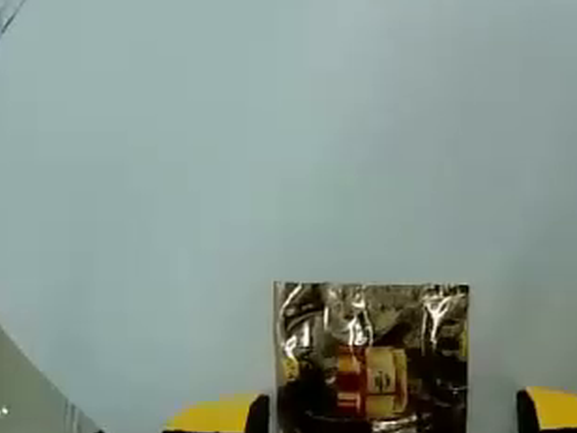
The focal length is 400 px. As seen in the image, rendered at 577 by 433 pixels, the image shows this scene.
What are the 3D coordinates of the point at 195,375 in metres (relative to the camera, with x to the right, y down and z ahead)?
(-0.035, 0.055, 0.130)

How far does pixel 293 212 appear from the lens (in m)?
0.128

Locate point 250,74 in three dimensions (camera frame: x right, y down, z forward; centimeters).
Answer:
(-1.6, -5.2, 13.9)

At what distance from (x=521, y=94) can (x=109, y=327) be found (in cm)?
17.5

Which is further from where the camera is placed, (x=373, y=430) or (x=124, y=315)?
(x=124, y=315)

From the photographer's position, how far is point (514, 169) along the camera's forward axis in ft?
0.366

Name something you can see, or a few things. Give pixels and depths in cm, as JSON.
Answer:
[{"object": "shiny gold packet", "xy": [373, 373], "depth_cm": 11.4}]

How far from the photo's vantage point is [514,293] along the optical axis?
0.351 ft

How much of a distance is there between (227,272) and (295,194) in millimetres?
35

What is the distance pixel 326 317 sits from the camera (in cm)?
12.1

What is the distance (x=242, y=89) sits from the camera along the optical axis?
139mm

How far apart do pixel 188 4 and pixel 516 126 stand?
142 millimetres

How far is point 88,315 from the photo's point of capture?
0.146 m

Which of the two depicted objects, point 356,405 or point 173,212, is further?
point 173,212

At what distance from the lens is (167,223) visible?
0.140 m

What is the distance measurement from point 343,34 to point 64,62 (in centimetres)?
14.3

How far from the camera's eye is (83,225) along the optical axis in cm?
15.1
